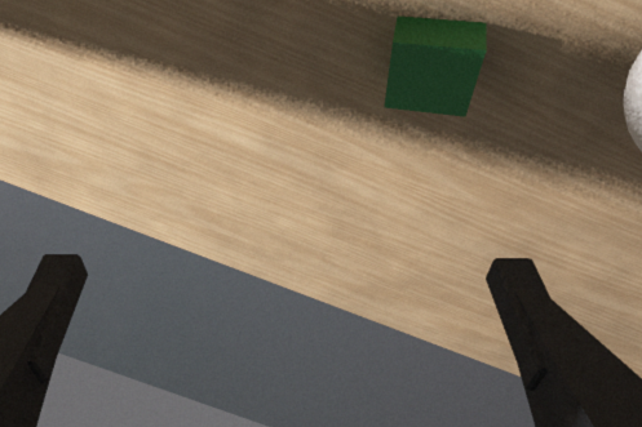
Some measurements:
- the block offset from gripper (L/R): 5 cm to the right
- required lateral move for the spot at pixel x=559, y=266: Right
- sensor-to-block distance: 17 cm
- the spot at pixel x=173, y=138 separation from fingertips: 16 cm
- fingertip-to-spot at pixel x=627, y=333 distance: 29 cm
